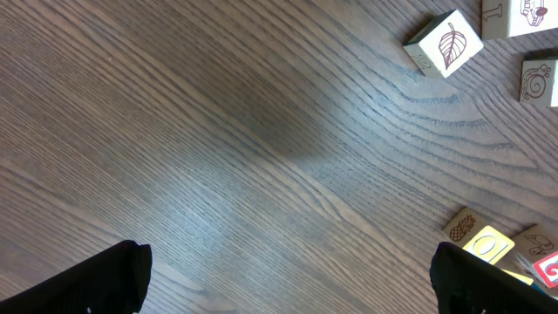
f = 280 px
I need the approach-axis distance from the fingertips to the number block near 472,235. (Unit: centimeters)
10.0 cm.
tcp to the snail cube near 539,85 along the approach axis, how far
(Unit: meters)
0.123 m.
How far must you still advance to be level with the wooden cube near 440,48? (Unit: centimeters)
12.0 cm.
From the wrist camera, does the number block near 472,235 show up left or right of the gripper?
Right.
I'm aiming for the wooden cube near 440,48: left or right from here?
Right.
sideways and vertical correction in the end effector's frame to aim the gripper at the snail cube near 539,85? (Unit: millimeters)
Right by 178 mm / up by 32 mm.
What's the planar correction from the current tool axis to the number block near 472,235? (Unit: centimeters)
Right by 15.1 cm / down by 7.8 cm.
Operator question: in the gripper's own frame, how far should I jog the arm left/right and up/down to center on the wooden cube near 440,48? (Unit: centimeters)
Right by 10.2 cm / up by 5.6 cm.
